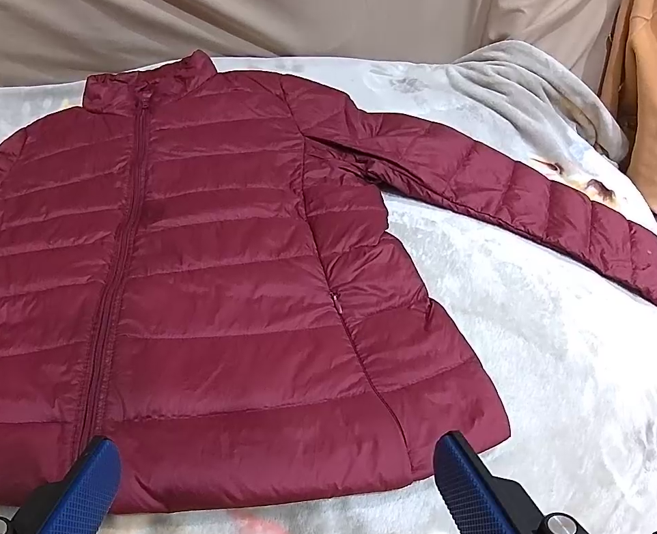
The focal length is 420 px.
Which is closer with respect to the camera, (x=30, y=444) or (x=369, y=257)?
(x=30, y=444)

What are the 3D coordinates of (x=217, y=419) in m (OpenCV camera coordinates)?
(-0.065, 0.089, 0.233)

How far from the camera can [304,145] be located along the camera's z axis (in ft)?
1.539

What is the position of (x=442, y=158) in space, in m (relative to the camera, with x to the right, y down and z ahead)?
(0.136, -0.131, 0.481)

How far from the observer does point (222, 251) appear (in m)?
0.339

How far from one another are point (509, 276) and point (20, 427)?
0.410m

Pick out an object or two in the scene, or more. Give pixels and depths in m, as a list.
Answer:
- blanket [619, 414]: 0.284 m

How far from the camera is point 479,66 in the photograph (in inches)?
24.72

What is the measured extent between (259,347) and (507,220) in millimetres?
306

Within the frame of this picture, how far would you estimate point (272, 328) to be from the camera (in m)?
0.295

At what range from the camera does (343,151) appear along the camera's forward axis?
469 millimetres

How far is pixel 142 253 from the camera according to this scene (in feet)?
1.102

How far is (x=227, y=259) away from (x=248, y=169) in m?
0.139

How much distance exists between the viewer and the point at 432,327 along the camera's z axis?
12.01 inches

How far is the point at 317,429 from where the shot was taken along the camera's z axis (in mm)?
237

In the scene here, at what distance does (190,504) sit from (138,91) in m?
0.512

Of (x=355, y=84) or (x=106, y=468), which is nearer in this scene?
(x=106, y=468)

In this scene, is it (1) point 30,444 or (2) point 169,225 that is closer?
(1) point 30,444
